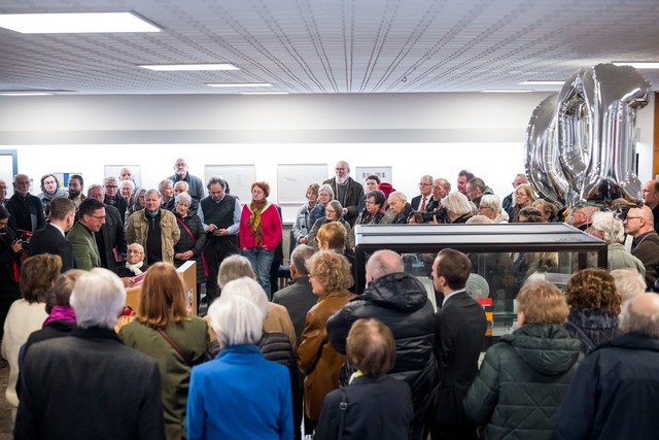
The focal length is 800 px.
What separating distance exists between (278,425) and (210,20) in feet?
7.98

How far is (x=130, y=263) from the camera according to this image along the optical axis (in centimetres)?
768

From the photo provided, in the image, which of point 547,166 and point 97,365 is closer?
point 97,365

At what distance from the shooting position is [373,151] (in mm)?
13586

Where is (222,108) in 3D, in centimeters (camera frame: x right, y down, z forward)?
(-179, -186, 1345)

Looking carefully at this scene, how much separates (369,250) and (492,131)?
30.1ft

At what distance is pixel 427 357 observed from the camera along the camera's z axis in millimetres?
4043

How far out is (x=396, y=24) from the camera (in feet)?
16.2

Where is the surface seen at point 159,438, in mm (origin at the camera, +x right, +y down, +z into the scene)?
(-681, 873, 3209)

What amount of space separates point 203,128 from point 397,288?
9870 mm

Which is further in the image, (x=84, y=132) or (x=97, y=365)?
(x=84, y=132)

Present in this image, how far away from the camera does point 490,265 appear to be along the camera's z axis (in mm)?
5141

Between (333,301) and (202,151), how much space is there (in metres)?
9.38

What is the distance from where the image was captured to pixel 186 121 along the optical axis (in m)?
13.5

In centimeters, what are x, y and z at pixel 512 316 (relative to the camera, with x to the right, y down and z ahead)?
(118, 62, 516)

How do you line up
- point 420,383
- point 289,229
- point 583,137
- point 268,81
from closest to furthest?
1. point 420,383
2. point 583,137
3. point 268,81
4. point 289,229

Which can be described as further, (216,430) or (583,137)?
(583,137)

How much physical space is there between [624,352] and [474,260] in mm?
1801

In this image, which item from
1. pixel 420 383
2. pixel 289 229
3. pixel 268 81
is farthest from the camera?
pixel 289 229

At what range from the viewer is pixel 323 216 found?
9.53 metres

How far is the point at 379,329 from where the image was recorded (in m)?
3.49

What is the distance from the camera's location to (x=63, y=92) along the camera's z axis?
1193 cm

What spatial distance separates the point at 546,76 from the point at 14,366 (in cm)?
699
